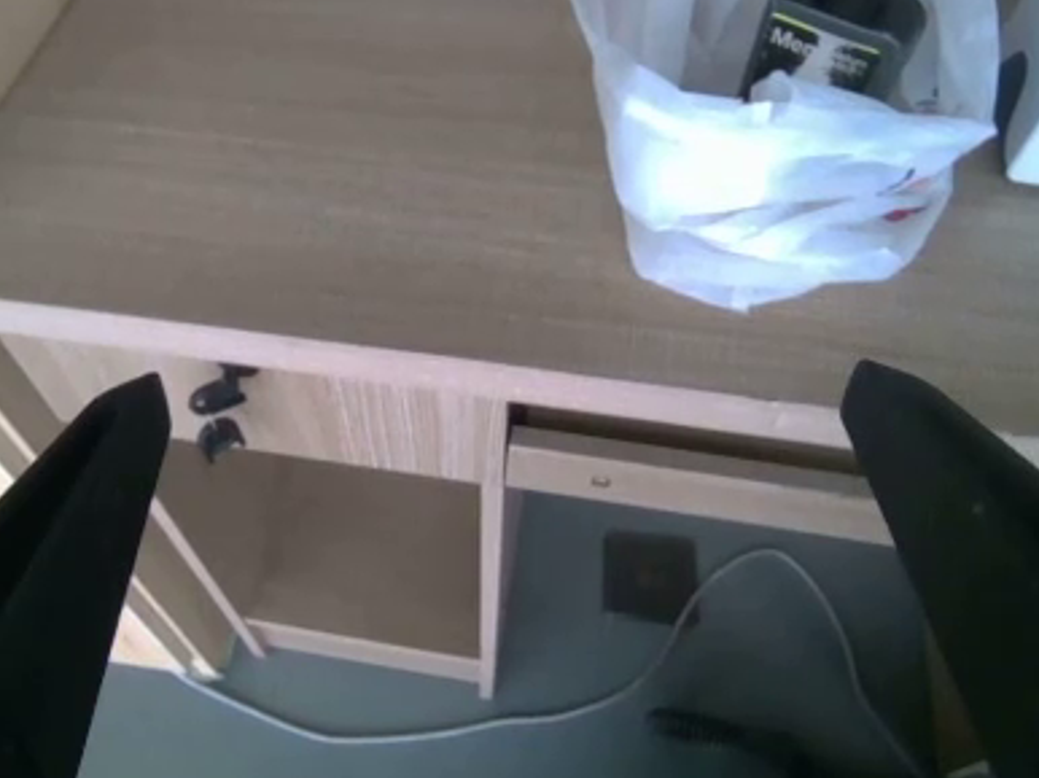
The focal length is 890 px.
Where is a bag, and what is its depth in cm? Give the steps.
Position in the image: (787, 187)
Edges: (604, 122), (989, 122)
Apparent size = 989 - 604 = 385 px
True size ≈ 15.8 cm
Depth = focal length × true size / apparent size = 890 × 15.8 / 385 = 36.5 cm
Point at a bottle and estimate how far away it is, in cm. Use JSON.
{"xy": [841, 25], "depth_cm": 34.8}
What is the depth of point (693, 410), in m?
0.384
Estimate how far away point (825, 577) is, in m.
0.991
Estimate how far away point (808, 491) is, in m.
0.456
